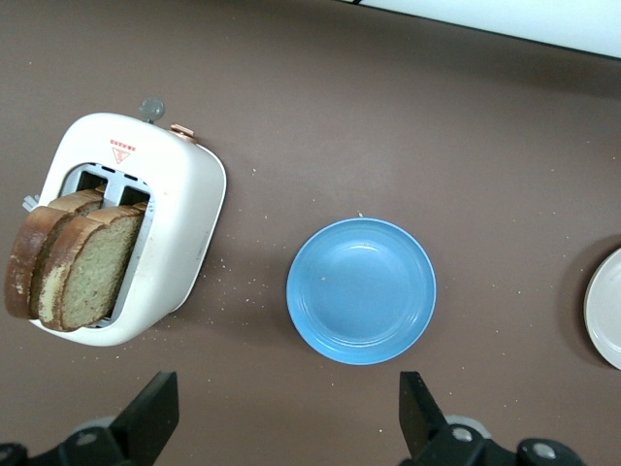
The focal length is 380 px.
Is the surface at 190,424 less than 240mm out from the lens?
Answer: No
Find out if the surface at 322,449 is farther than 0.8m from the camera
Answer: No
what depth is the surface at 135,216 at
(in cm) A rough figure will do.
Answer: 35cm, roughly.
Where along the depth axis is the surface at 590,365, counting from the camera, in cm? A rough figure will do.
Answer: I'd say 54cm.
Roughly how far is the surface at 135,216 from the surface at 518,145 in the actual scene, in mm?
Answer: It comes to 487mm.
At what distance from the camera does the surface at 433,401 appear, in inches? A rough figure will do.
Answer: 5in.
